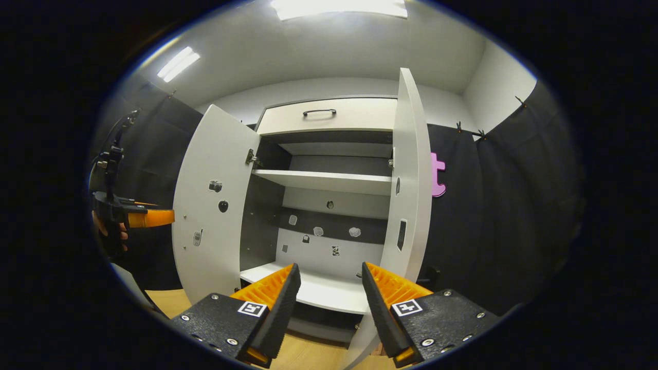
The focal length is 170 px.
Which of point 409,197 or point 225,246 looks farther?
point 225,246

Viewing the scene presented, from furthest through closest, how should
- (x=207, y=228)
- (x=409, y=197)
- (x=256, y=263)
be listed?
(x=256, y=263) > (x=207, y=228) > (x=409, y=197)

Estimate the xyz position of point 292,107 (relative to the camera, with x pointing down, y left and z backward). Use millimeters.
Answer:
(-356, 146, -544)

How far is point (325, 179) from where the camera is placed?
0.47 metres

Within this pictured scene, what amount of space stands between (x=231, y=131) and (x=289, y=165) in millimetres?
363

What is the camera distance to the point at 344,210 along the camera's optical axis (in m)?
0.71

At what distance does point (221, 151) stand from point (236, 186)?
0.14m

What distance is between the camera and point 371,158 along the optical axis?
663 millimetres

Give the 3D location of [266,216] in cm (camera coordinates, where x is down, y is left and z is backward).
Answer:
(13.2, 27.7, -66.1)

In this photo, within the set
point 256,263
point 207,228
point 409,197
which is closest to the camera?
point 409,197

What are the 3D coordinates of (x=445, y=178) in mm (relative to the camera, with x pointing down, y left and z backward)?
(-66, -632, -739)

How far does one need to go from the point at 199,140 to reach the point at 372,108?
52.3cm

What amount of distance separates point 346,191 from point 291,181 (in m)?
0.23

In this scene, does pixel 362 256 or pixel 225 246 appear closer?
pixel 225 246

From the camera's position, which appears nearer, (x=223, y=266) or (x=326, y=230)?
(x=223, y=266)

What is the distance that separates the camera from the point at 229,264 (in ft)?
1.42

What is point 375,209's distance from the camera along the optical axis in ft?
2.21

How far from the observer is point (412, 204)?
157 mm

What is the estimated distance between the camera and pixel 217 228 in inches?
15.83

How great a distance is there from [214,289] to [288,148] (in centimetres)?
69.2

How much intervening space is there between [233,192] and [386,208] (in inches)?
23.25

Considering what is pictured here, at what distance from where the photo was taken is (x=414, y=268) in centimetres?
12.3

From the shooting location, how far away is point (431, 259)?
2.078 feet
